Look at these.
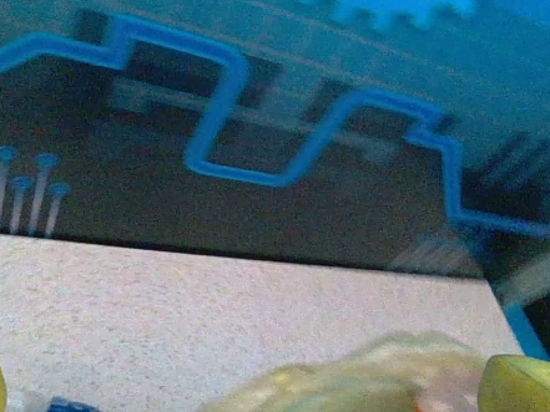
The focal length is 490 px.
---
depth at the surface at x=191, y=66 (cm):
39.8
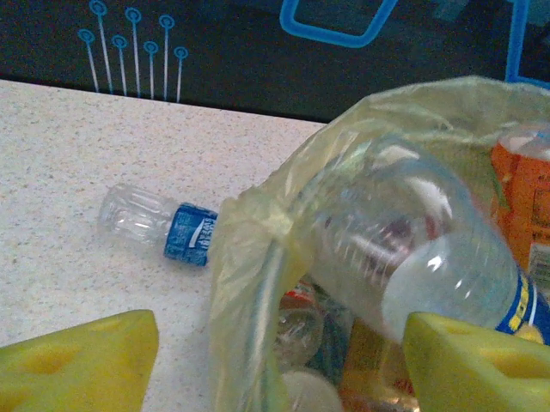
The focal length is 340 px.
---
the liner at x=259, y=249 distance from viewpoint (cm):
12.7
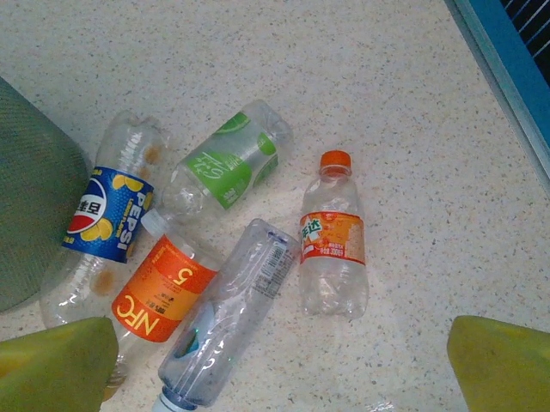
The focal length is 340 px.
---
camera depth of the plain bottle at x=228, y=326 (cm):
27.8
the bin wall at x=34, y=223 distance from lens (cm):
26.5
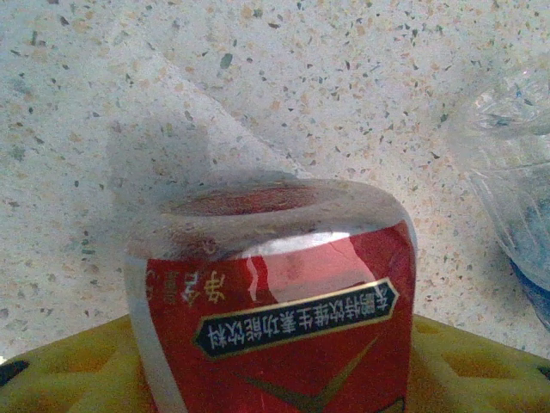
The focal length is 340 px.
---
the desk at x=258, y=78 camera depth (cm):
11.6
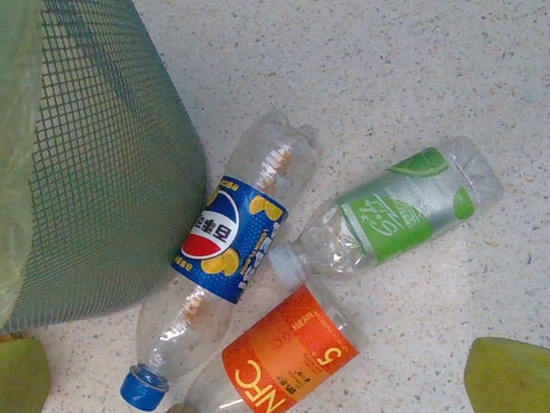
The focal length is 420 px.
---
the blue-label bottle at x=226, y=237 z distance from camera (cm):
28.9
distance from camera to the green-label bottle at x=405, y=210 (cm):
28.4
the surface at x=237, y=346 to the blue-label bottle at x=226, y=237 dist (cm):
7.3
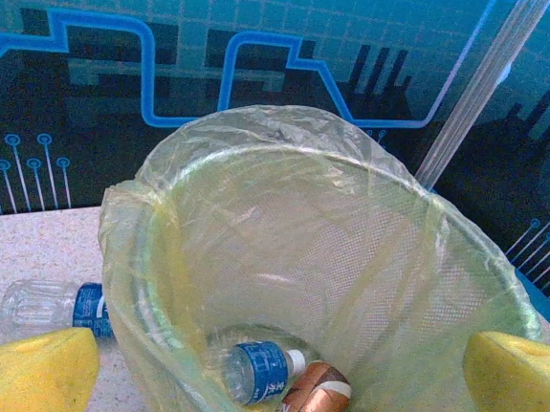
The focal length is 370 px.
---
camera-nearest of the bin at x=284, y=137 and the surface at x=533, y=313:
surface at x=533, y=313
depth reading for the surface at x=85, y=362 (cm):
8.8
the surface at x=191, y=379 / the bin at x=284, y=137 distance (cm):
21.8
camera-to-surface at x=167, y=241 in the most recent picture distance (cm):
23.9
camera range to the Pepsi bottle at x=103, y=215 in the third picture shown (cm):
29.0
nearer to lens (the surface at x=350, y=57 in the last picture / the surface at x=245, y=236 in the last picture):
surface at x=245, y=236 in the last picture
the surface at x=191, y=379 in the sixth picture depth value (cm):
15.1
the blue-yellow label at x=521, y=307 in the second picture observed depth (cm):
11.3
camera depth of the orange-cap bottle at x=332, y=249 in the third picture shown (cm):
27.6
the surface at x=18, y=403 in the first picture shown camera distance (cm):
37.5
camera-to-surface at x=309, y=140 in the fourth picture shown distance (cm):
12.5
